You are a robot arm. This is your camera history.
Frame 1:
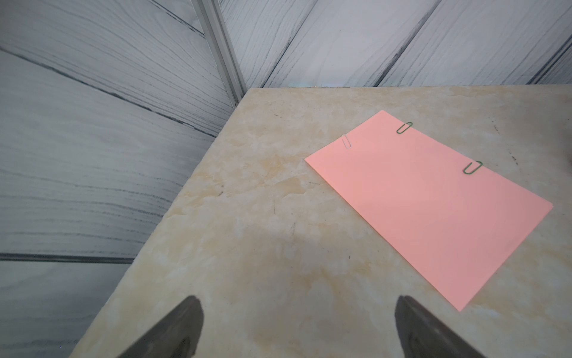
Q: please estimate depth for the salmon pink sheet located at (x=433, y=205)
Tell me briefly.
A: Roughly 8.1 inches from the viewpoint.
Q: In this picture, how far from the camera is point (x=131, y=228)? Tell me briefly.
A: Estimated at 10.0 inches.
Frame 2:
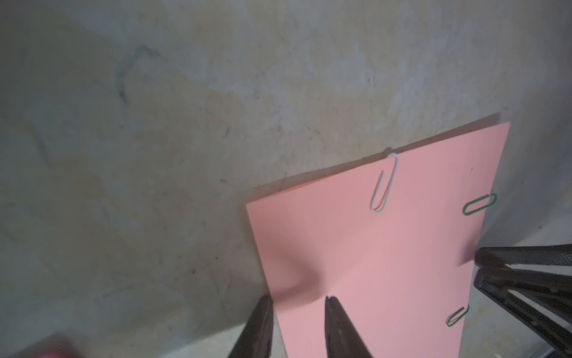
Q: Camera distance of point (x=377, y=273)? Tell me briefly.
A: Somewhere near 4.4 inches.
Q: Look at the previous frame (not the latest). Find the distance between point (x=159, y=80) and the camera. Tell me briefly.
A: 11.2 inches.
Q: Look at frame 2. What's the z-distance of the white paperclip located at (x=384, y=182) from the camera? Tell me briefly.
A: Maybe 3.7 inches.
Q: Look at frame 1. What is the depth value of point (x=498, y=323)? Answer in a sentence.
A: I'd say 5.7 inches.
